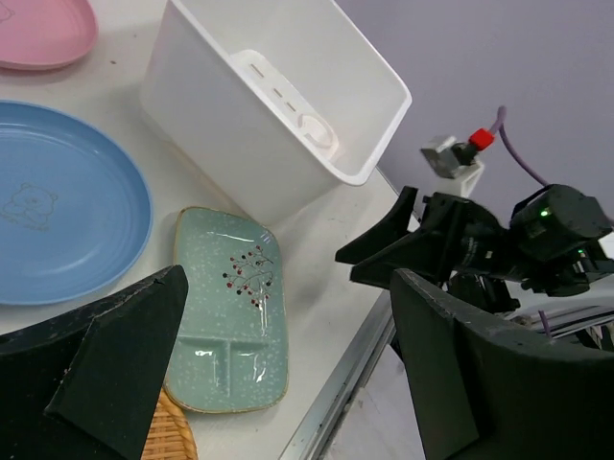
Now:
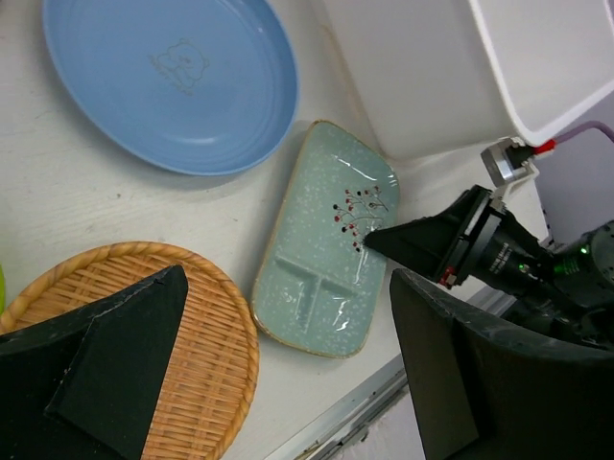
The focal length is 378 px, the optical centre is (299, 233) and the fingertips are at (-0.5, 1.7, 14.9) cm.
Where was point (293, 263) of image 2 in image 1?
[198, 337]
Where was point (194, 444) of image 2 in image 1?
out of view
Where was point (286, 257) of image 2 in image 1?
[190, 334]
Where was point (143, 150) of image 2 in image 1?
[9, 297]
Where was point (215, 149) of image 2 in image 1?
[88, 267]
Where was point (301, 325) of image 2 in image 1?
[223, 390]
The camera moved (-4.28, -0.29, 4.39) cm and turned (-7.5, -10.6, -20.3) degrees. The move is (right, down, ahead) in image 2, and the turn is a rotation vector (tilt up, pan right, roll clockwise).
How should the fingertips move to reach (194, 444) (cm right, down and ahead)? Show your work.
Match in image 1: out of view, so can't triangulate
Depth ≈ 26.9 cm
Right of the camera ≈ -7.6 cm
Down from the camera ≈ 15.2 cm
From the fingertips = (right, down, depth) - fingertips = (-7.6, 15.2, 26.9) - (-0.5, 1.7, 14.9) = (-7.1, 13.5, 12.0) cm
Would the fingertips close on that exact spot? no
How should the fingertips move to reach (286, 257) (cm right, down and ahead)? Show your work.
Match in image 1: (190, 334)
Lens distortion: small
Corrected for the turn = (190, 334) rotated by (7.5, 10.6, 20.3) degrees = (245, 251)
Shift in x = 245 - 286 = -41 px
Pixels from centre = 245 - 299 = -54 px
Depth = (focal length · move right - pixels from centre · move ahead) / shift = (378 · (-4.28) - (-54) · 4.39) / (-41) = (-1617.84 - (-237.06)) / (-41) = -1380.78 / (-41) = 33.7 cm
Right of the camera = (x - centre x) · depth / focal length = (286 - 299) · 33.7 / 378 = -1.2 cm
Down from the camera = (y - centre y) · depth / focal length = (257 - 233) · 33.7 / 378 = 2.1 cm
From the fingertips = (right, down, depth) - fingertips = (-1.2, 2.1, 33.7) - (-0.5, 1.7, 14.9) = (-0.7, 0.4, 18.8) cm
Would the fingertips close on that exact spot? no
